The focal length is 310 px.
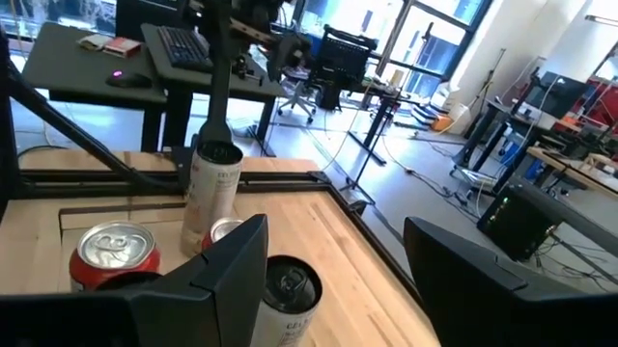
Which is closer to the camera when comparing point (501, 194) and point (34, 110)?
point (34, 110)

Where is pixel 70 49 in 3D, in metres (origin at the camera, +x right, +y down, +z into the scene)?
(-0.855, -0.433, 1.080)

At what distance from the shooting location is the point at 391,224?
2656mm

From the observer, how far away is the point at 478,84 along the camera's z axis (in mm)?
5649

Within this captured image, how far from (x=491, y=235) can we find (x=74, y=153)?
3315 millimetres

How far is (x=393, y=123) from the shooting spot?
5.30 meters

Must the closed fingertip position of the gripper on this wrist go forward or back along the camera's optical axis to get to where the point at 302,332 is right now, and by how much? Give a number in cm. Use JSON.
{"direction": "forward", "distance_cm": 13.1}

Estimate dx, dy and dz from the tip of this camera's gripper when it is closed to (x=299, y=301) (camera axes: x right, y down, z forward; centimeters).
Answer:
(-2.2, 7.6, 12.2)

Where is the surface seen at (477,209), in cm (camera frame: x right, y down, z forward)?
(180.7, 40.3, 346.4)

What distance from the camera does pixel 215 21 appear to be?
410 mm

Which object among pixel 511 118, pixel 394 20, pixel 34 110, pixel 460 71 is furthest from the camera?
pixel 460 71

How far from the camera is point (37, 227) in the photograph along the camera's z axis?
0.54 meters

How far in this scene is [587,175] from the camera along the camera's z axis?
2534 millimetres

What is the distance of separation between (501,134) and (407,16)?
2.28m

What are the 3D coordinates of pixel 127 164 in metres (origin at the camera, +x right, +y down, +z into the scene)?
(-0.463, -0.023, 0.770)

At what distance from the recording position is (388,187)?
10.632 feet

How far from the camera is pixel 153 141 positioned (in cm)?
158.8

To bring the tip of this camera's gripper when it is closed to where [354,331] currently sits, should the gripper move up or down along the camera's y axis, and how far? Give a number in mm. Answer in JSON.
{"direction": "down", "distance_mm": 276}

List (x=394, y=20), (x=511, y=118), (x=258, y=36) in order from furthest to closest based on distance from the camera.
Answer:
(x=394, y=20) > (x=511, y=118) > (x=258, y=36)

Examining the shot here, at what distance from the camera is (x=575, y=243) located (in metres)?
3.31

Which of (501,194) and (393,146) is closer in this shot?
(501,194)

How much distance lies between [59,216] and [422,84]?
592.0cm

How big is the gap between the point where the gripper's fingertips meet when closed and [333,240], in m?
0.69

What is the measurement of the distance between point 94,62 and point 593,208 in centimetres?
400.9

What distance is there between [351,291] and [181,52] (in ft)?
3.22

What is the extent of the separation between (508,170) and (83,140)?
383.6 cm

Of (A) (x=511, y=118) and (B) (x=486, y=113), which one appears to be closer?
(A) (x=511, y=118)
